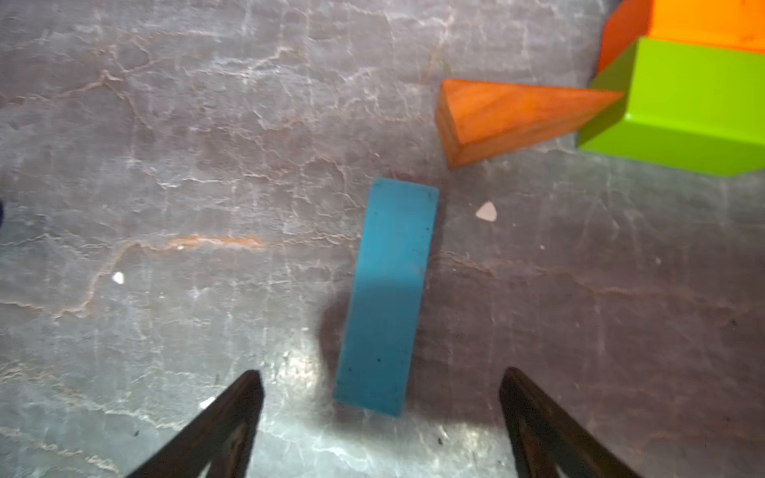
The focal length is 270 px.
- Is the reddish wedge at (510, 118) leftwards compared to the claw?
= no
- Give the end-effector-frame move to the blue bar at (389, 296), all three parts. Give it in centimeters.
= right by 0.4; up by 1.6; forward by 2.7
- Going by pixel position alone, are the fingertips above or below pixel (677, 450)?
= above
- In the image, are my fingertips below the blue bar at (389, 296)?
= yes
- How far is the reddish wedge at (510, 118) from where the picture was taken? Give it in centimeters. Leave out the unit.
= 9.8
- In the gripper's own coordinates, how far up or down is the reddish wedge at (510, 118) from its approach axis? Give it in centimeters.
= up by 7.9
